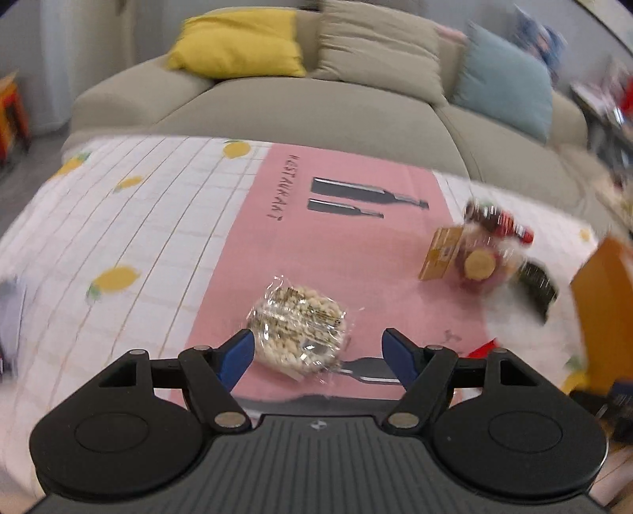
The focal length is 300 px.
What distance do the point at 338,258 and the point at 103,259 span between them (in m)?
0.28

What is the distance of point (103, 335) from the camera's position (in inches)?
8.69

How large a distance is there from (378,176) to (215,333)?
34.9cm

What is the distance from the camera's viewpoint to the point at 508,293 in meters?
0.32

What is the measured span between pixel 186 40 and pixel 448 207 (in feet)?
3.03

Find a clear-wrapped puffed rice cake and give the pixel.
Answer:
(299, 329)

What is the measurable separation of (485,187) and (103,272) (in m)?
0.64

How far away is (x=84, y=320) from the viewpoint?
22.5 centimetres

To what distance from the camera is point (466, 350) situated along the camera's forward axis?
10.30 inches

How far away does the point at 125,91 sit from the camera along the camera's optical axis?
1.774ft

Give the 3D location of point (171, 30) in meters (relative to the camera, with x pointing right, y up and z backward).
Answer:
(-0.796, 1.278, -1.075)

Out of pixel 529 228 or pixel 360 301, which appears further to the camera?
pixel 529 228

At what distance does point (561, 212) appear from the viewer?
0.52 metres

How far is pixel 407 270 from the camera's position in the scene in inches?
12.79

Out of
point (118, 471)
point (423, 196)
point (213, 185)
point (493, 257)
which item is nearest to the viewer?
point (118, 471)

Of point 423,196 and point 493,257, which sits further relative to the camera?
point 423,196

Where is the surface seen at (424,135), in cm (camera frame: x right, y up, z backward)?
(25.2, 30.3, -61.6)

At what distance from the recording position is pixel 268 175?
1.365 feet
